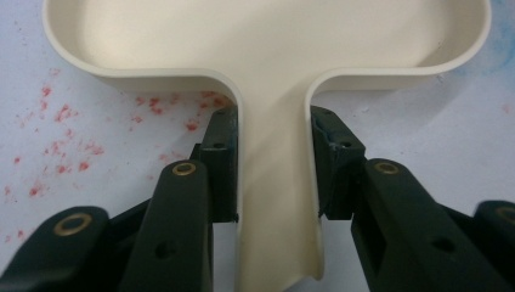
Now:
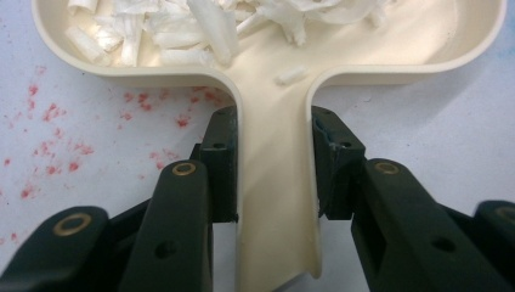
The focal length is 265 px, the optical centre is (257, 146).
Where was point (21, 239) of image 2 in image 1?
[25, 237]
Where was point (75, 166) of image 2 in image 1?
[85, 165]
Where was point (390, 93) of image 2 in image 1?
[386, 104]
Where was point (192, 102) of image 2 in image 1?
[201, 108]
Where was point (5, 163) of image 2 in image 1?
[15, 161]
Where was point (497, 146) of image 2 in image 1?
[481, 155]
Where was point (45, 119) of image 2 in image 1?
[57, 120]
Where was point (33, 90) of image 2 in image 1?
[46, 91]
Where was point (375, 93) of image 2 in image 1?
[372, 104]
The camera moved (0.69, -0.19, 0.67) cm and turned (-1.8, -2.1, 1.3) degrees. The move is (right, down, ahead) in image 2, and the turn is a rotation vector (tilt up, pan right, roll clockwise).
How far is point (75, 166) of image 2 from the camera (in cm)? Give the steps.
Same point in image 1: (85, 165)
Lens distortion: small
Without the rotation = (85, 165) rotated by (1.8, 2.1, -1.3) degrees = (99, 160)
Parallax in x = 99 - 75 = 24 px
Pixels from centre = 99 - 257 = -158 px
Depth = (focal length × move right - pixels from centre × move ahead) / parallax = (265 × 0.69 - (-158) × 0.67) / 24 = (182.85 - (-105.86)) / 24 = 288.71 / 24 = 12.0 cm
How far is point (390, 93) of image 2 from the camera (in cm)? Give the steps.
Same point in image 1: (386, 104)
Lens distortion: small
Without the rotation = (386, 104) rotated by (1.8, 2.1, -1.3) degrees = (398, 91)
Parallax in x = 398 - 390 = 8 px, too small to triangulate
Estimated depth ≈ 11.6 cm
